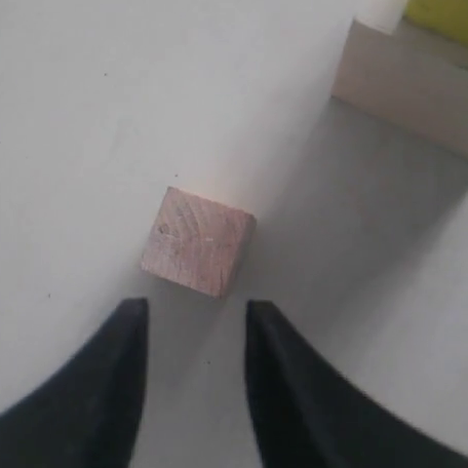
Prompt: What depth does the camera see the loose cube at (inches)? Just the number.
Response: 8.3

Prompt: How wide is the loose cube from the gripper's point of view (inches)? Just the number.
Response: 1.6

